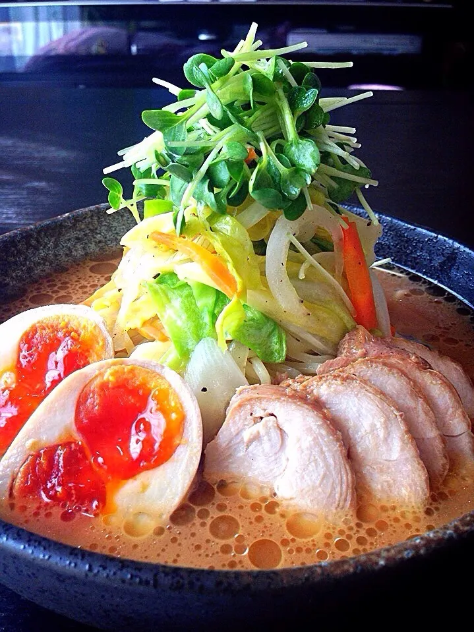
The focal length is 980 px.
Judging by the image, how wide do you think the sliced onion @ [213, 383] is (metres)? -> Probably around 0.016 m.
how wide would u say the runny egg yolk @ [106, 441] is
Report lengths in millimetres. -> I'd put it at 22 mm.
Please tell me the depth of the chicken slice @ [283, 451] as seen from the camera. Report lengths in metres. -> Somewhere near 0.243 m.
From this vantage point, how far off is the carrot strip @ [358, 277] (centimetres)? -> About 27.8 cm from the camera.
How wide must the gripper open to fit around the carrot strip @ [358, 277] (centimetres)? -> Around 0.6 cm, I'd say.
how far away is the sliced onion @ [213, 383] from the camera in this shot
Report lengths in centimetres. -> Roughly 25.8 cm.
